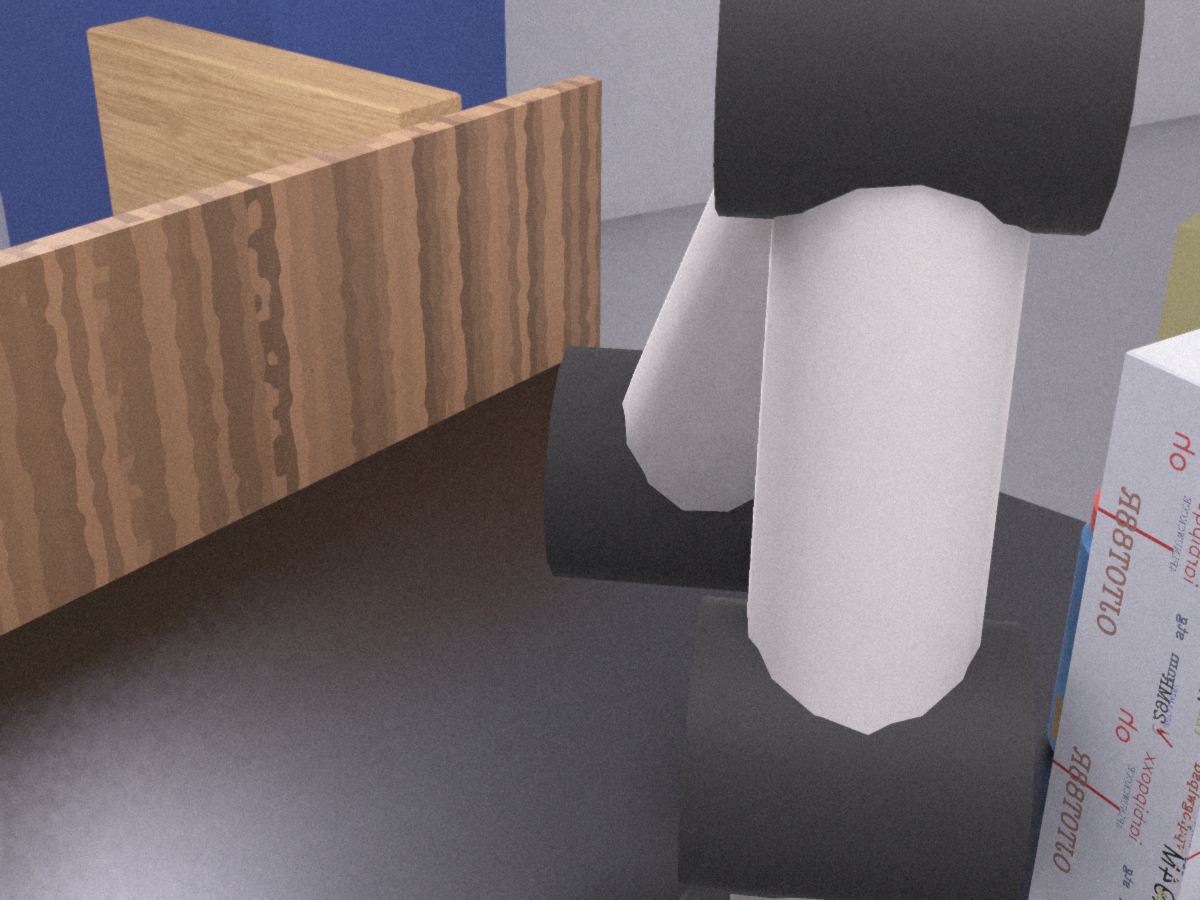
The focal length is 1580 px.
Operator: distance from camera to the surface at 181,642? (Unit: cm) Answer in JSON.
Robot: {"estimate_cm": 84.1}
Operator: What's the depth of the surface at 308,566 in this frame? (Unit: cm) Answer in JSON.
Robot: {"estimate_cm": 90.8}
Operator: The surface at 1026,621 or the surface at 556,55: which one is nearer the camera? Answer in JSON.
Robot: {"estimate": "surface at 1026,621"}
